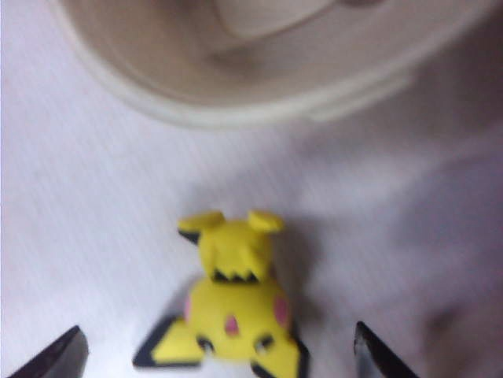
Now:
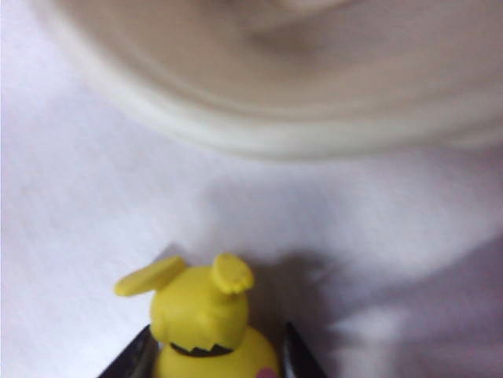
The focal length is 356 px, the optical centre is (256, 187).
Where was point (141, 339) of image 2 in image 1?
on the gripper
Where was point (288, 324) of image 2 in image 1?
on the gripper
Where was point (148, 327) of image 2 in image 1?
on the gripper
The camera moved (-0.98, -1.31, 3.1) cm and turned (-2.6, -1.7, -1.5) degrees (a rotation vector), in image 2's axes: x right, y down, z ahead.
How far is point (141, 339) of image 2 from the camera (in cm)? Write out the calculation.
Same point in image 1: it moves with the camera, so can't triangulate
Depth by eye ≈ 8.5 cm
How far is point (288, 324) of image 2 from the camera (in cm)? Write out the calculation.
Same point in image 1: it moves with the camera, so can't triangulate
Depth by eye ≈ 9.6 cm
